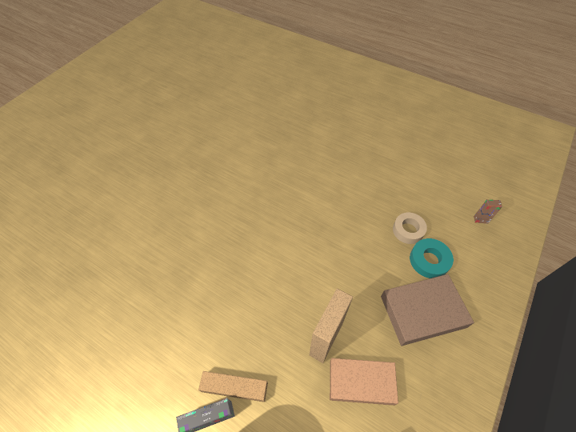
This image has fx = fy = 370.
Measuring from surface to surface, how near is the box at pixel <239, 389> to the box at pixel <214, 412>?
0.6 centimetres

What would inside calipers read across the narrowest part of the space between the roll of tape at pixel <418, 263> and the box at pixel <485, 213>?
9.5 centimetres

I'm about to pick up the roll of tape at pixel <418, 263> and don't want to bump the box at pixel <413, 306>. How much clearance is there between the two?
0.6 centimetres

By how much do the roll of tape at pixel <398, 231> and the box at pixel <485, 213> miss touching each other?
10.3 centimetres

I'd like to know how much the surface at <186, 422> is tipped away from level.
0°

